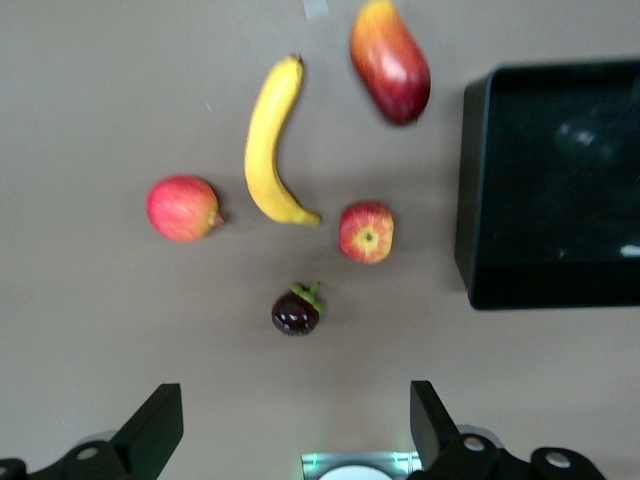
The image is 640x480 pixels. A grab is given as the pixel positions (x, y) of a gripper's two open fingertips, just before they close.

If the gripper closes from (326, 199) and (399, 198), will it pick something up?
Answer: No

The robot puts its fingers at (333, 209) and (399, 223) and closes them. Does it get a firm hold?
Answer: Yes

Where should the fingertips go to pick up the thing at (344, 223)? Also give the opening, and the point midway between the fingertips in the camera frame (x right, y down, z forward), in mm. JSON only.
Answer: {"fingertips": [[330, 226], [399, 230]], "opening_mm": 80, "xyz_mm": [49, -19, 453]}

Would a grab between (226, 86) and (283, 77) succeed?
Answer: No

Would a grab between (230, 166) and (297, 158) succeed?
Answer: Yes

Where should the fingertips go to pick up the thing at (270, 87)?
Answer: [[241, 155], [288, 150]]

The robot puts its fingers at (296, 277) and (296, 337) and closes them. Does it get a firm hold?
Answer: Yes

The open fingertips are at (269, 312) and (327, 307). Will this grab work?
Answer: Yes

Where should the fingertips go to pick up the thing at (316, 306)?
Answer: [[266, 301], [328, 315]]

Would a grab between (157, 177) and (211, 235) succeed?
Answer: Yes

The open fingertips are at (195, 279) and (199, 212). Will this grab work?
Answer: No

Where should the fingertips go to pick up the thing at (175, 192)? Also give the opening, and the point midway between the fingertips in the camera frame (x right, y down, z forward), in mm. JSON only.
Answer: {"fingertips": [[158, 175], [208, 238]], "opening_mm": 90, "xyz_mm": [-161, -42, 450]}

